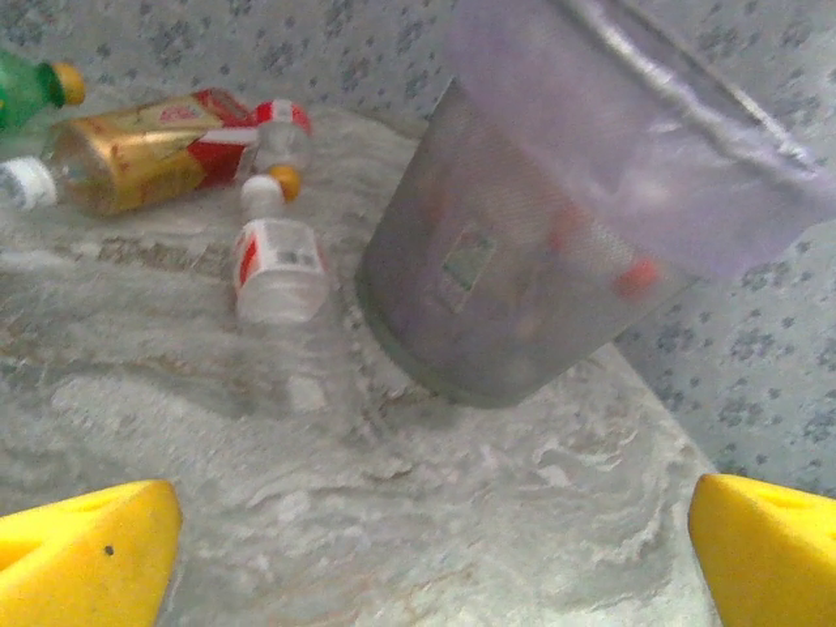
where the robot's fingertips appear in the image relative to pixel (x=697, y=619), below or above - above
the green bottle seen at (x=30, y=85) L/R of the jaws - left
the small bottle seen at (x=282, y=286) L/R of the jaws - left
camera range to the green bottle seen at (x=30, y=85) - 14 in
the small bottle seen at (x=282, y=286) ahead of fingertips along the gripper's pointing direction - 10 in
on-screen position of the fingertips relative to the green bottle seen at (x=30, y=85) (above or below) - below
